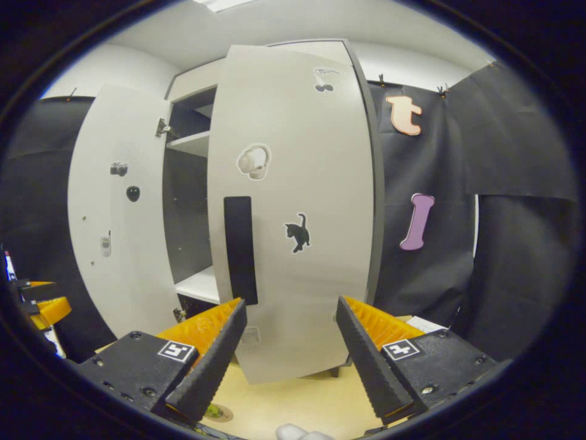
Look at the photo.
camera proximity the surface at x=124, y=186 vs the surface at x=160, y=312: The surface at x=124, y=186
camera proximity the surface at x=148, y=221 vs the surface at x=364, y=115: The surface at x=364, y=115
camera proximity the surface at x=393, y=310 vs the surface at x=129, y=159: The surface at x=129, y=159
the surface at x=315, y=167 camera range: 0.28 m
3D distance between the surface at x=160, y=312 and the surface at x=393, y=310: 1.02 m
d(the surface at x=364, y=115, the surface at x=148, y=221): 0.51 m
